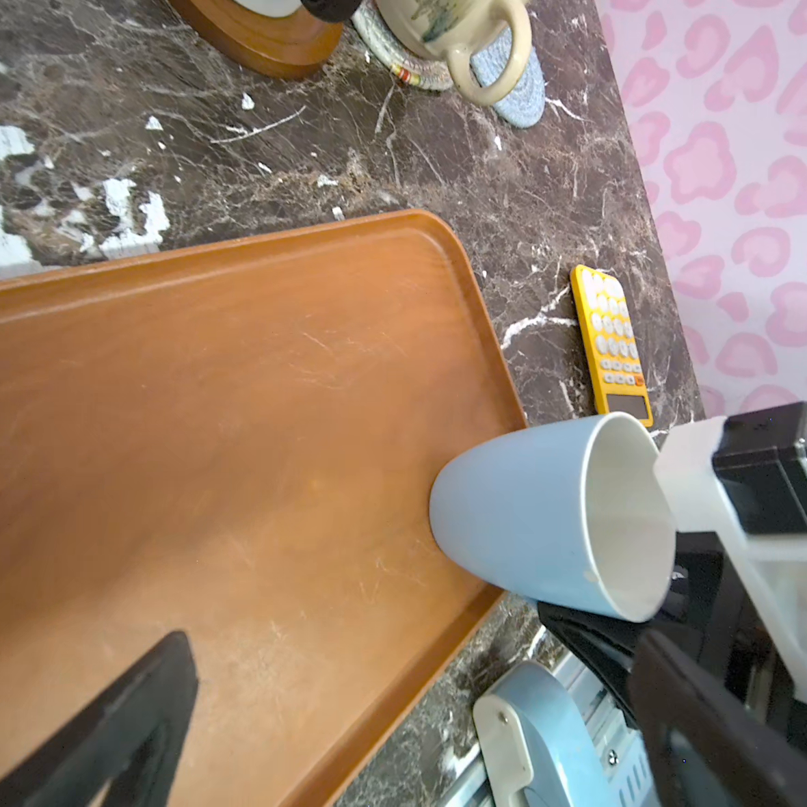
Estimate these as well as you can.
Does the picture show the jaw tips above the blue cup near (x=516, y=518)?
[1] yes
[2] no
[2]

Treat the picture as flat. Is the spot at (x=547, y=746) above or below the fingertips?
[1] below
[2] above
[1]

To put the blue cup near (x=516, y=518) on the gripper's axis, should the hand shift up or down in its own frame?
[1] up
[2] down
[2]

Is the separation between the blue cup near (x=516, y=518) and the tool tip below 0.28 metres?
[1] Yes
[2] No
[1]

